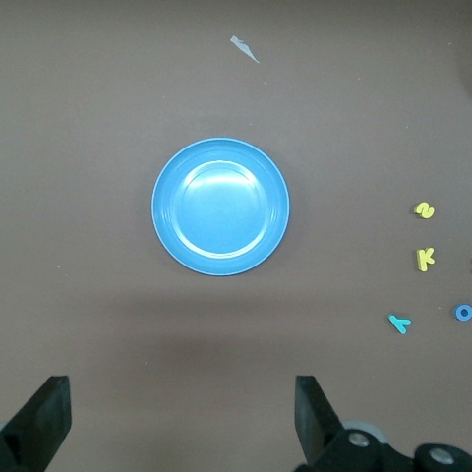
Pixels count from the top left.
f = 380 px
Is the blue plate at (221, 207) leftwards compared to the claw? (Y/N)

N

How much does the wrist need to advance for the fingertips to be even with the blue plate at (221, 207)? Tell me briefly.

About 40.6 centimeters.

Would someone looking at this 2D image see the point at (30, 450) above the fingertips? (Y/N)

N.

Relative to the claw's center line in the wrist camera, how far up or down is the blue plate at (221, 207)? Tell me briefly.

Moving 7.4 centimeters up aligns it.

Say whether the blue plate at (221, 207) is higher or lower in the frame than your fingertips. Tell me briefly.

In the frame, the blue plate at (221, 207) appears higher than the fingertips.

